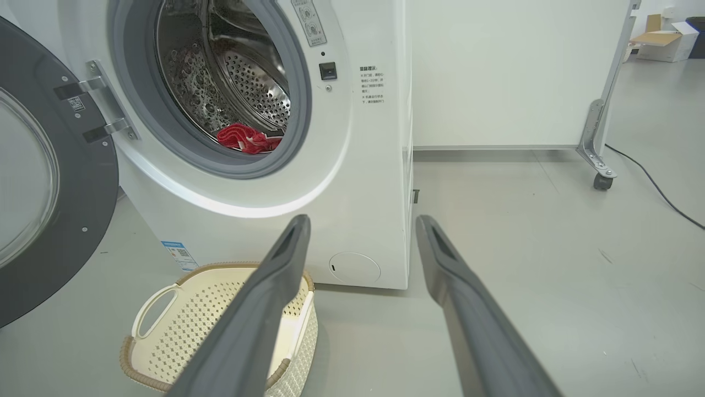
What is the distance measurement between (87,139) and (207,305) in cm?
34.9

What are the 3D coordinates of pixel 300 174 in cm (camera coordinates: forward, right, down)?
(44.1, -8.1, -3.4)

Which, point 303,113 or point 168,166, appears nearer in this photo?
point 303,113

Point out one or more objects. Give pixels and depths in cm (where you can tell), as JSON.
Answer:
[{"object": "clothes", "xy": [248, 138], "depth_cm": 50.8}, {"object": "black cable", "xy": [659, 189]}, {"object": "caster", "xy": [600, 182], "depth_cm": 75.5}]

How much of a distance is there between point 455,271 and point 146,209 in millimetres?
645

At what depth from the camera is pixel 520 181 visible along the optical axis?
2.778 ft

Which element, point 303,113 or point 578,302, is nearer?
point 303,113

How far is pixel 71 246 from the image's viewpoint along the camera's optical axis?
386 millimetres

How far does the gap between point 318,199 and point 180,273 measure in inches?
20.03

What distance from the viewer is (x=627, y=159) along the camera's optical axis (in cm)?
86.2

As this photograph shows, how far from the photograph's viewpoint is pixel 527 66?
74.7 centimetres

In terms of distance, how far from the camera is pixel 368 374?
0.443m

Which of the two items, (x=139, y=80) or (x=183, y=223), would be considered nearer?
(x=139, y=80)

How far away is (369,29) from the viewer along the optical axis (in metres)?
0.292

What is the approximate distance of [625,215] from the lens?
66.9 centimetres

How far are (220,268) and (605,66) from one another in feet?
3.510

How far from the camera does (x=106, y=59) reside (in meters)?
0.389

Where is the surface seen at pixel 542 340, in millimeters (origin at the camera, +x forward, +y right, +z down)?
(457, 333, 252)
